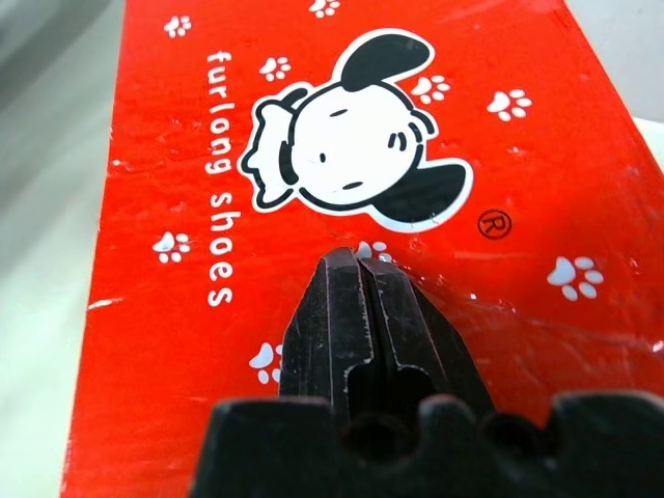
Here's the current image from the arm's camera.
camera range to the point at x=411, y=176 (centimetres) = 11.4
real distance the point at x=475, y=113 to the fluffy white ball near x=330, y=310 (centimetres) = fluffy white ball not visible
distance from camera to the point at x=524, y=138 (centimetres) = 11.1
